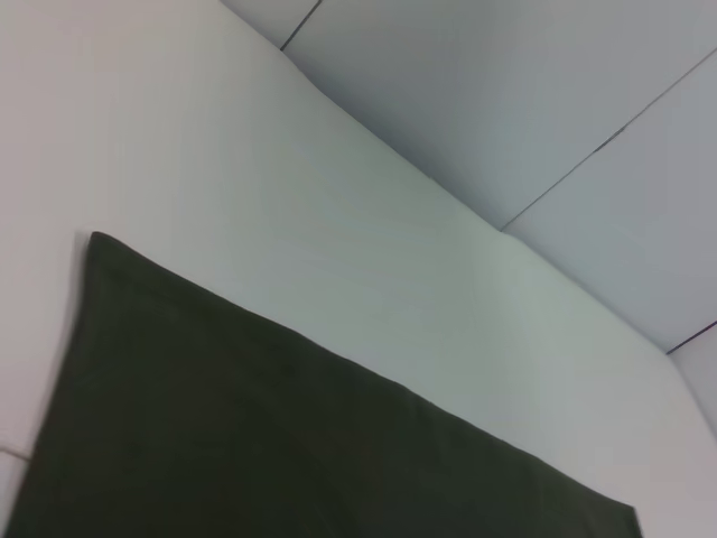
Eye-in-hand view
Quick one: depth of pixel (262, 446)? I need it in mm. 370 millimetres
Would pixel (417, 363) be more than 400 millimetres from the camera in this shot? yes
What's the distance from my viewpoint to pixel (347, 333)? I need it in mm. 500 millimetres
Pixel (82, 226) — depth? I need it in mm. 386 millimetres
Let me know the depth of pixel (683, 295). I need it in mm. 1004 millimetres
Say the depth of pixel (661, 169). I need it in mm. 870 millimetres
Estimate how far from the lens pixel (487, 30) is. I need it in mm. 757 millimetres
